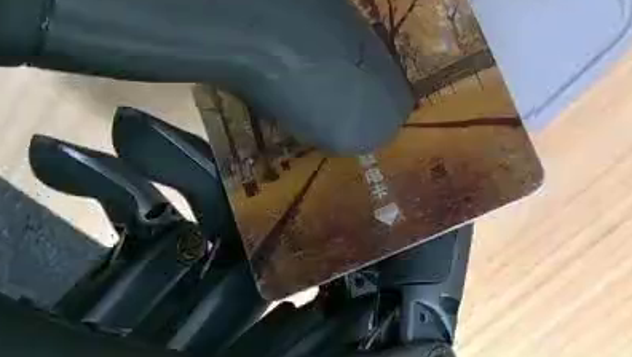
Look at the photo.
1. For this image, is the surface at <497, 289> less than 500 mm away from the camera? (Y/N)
Y
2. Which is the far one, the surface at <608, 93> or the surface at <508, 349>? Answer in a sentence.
The surface at <508, 349> sits farther back.
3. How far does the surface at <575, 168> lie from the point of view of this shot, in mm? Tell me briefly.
Roughly 228 mm.
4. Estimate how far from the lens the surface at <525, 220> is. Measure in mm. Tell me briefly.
Maybe 236 mm.
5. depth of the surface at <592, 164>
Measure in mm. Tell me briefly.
Depth: 227 mm.
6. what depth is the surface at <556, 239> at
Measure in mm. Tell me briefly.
241 mm or so.
